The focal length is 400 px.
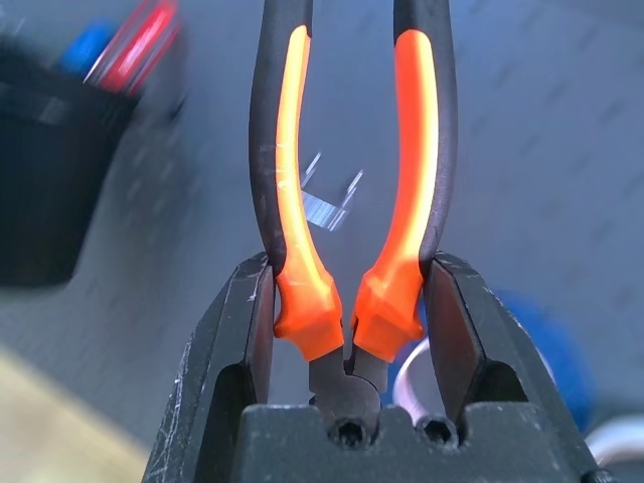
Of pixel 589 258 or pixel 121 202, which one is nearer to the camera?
pixel 589 258

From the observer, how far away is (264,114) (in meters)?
0.11

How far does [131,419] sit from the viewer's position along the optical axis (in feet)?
1.12

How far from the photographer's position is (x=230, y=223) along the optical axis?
26.2 cm

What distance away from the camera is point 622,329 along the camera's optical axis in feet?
0.64

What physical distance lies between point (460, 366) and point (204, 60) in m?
0.23

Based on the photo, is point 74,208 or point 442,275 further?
point 74,208

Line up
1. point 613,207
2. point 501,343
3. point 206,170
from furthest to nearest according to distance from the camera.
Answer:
point 206,170
point 613,207
point 501,343

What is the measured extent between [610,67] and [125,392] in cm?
39.5

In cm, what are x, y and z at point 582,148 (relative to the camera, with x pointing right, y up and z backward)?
(12.5, 4.3, -18.6)

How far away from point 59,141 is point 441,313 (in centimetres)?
18.4

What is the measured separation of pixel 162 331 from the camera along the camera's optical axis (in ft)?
1.00

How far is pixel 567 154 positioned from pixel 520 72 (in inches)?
1.76

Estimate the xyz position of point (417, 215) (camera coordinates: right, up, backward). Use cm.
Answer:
(3.0, 0.7, -11.8)

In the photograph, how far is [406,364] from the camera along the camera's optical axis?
9.08 inches

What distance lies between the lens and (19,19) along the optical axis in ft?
0.94

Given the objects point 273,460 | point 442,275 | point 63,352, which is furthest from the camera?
point 63,352

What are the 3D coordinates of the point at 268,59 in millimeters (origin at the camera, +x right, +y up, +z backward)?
(-14, 51, -112)

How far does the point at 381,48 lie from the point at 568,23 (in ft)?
0.28

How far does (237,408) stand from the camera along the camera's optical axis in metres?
0.09

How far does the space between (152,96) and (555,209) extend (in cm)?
25.0

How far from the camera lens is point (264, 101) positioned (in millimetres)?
113

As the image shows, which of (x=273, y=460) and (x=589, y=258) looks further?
(x=589, y=258)
